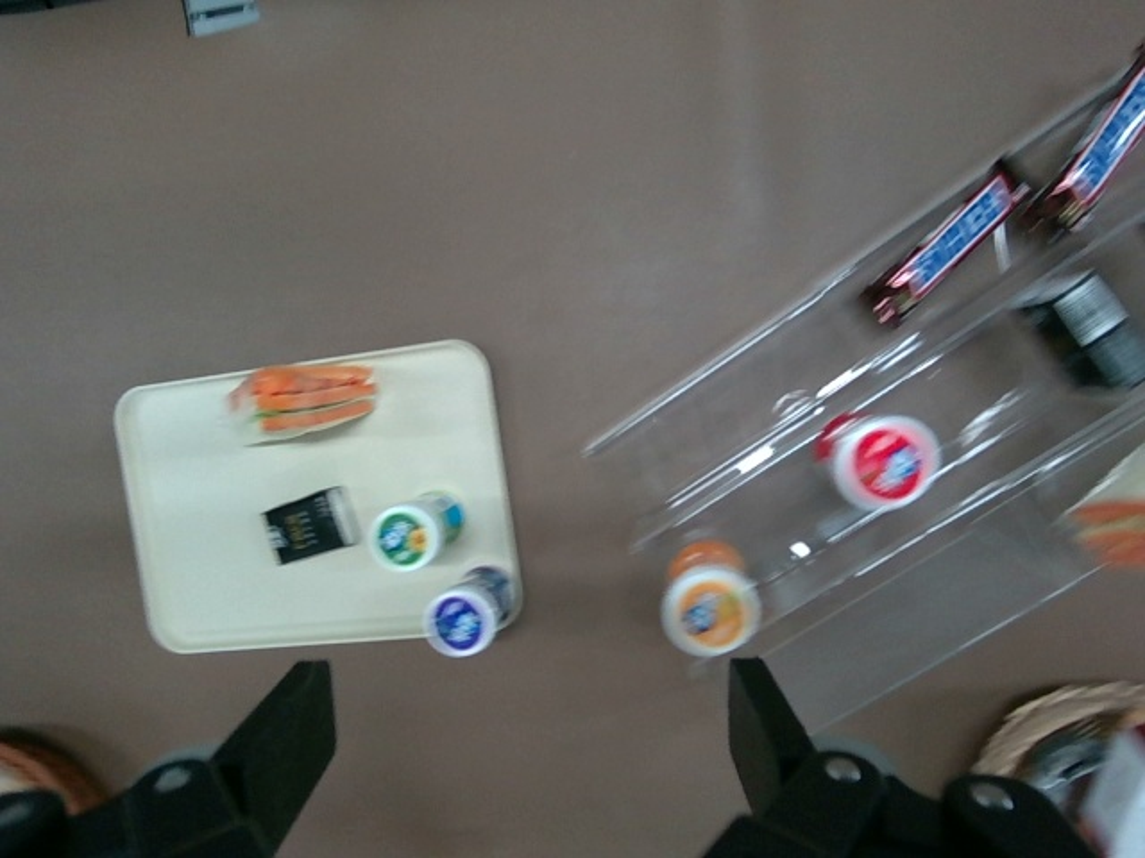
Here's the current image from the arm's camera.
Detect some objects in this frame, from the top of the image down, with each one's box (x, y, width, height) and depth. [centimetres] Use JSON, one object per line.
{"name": "chocolate bar", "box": [1027, 45, 118, 189], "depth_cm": 49.5}
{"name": "clear plastic tray", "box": [585, 89, 560, 639], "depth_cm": 58.4}
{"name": "chocolate bar", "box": [862, 161, 167, 166], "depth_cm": 52.0}
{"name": "white tray", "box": [114, 341, 407, 311], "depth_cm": 67.2}
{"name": "packaged sandwich", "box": [227, 365, 150, 78], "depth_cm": 55.5}
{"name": "chocolate bar", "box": [263, 488, 93, 77], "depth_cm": 62.0}
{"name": "white bottle orange label", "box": [662, 540, 98, 116], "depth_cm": 43.2}

